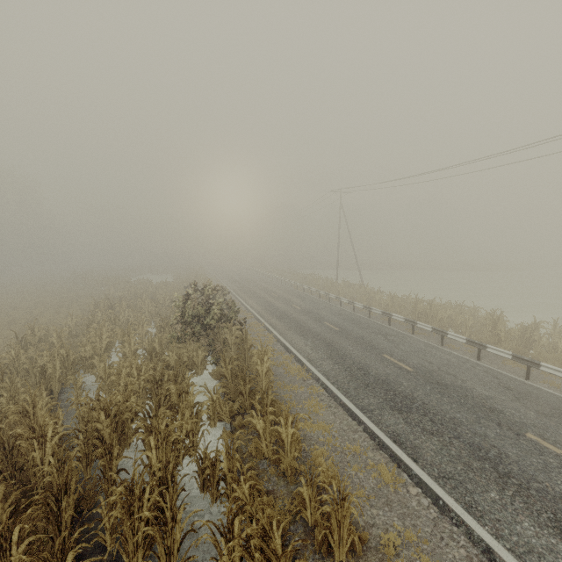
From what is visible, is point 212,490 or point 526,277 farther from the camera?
point 526,277

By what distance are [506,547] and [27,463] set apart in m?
9.20

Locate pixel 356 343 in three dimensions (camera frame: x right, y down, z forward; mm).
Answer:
(3893, 3256, 14570)

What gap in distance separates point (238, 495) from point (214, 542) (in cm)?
126

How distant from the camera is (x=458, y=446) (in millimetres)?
7227

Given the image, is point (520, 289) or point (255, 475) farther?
point (520, 289)

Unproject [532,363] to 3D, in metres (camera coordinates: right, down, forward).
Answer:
(9.68, 3.19, 10.81)

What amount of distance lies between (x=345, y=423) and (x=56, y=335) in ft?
43.1

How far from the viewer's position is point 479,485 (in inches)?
240

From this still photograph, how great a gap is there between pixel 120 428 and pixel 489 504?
27.6 ft

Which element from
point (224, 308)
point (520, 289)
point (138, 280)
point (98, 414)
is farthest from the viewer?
point (520, 289)

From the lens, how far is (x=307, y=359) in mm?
12883

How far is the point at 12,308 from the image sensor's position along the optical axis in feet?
78.1

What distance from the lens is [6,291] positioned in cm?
3184

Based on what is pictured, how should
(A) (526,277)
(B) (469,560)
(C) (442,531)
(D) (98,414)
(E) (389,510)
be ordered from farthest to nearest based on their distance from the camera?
(A) (526,277)
(D) (98,414)
(E) (389,510)
(C) (442,531)
(B) (469,560)

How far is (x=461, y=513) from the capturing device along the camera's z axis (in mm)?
5523

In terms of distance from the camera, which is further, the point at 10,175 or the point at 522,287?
the point at 10,175

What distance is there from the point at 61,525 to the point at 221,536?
2778mm

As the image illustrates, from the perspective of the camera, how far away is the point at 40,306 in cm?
2392
